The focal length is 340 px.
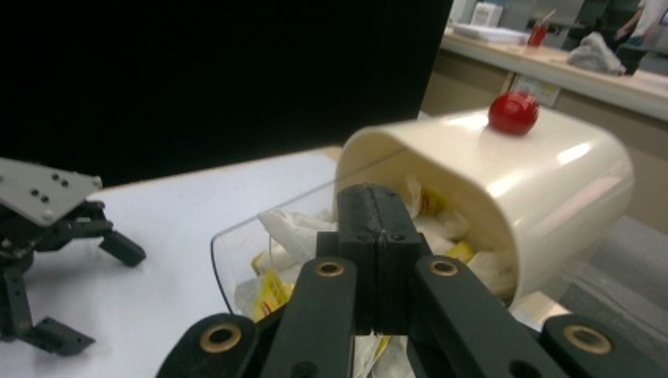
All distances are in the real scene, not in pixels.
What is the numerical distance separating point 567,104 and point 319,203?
125.9cm

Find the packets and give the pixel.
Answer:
[276,290]

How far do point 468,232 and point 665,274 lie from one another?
74.83 inches

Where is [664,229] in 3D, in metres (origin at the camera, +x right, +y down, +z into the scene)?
(1.118, 0.137, 1.152)

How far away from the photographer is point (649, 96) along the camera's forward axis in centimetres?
108.4

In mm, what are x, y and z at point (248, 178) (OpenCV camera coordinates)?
(-127, -15, 509)

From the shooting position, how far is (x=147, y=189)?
1.494 feet

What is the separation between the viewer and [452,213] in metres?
0.230

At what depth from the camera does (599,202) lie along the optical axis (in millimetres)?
182

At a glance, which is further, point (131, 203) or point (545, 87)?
point (545, 87)

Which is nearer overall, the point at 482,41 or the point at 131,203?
the point at 131,203

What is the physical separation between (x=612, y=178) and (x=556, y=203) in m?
0.071

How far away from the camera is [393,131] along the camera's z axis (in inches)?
6.99

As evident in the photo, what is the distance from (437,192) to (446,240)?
0.043 m

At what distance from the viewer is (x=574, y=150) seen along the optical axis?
18.9cm

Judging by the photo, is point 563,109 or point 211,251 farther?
point 563,109

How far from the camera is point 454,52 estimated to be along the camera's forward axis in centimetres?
161.8

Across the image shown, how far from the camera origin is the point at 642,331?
1213mm
